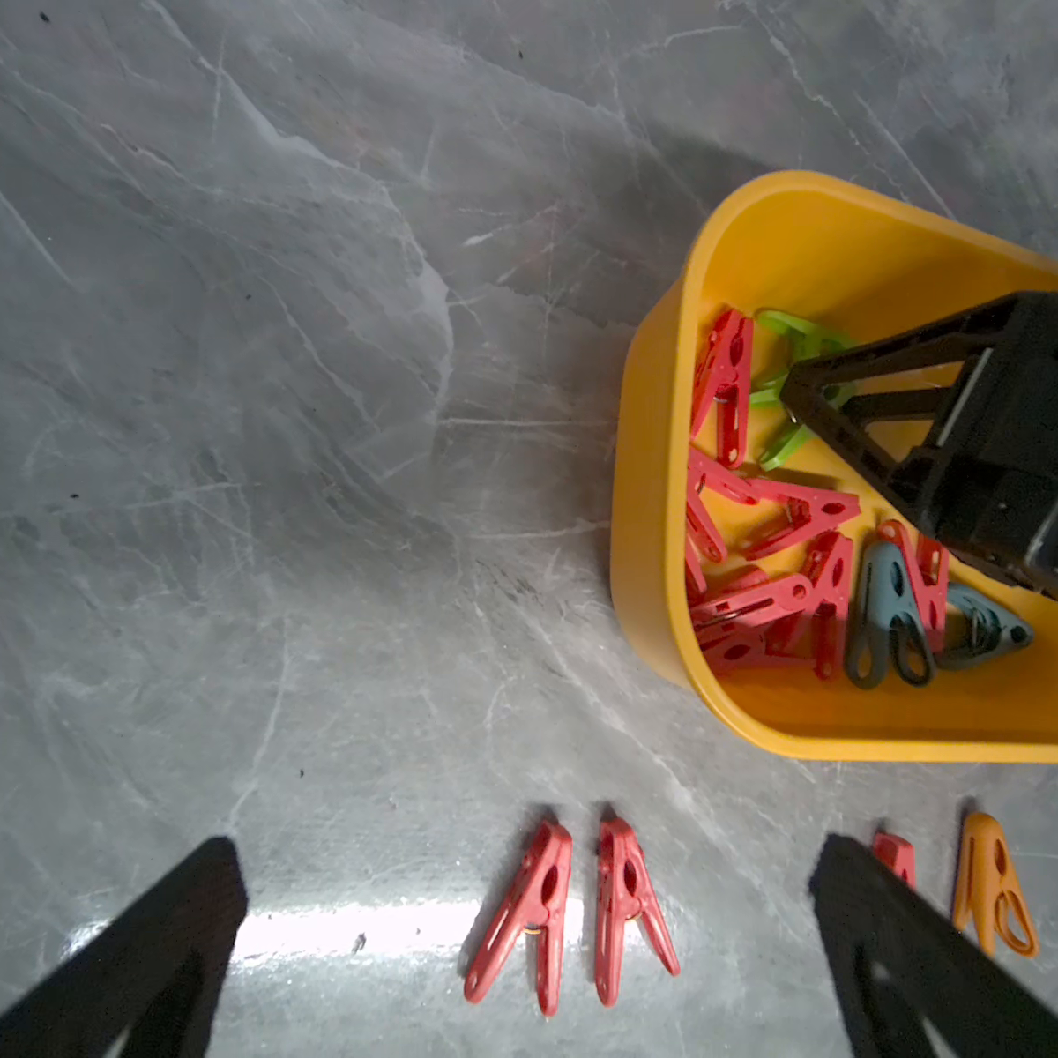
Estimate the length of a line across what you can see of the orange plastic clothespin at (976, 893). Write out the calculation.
True size ~ 2.8 cm
Edges: (953, 901), (1017, 881)
Size in the image = sqrt((1017 - 953)**2 + (901 - 881)**2) = 67 px
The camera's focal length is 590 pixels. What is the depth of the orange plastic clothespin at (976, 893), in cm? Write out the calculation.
Distance = focal length * true size / size in the image = 590 * 2.8 / 67 = 24.7 cm
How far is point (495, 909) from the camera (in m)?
0.202
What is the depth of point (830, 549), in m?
0.241
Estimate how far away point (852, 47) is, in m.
0.279
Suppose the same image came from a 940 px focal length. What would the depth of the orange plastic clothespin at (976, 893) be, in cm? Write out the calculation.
Distance = focal length * true size / size in the image = 940 * 2.8 / 67 = 39.3 cm
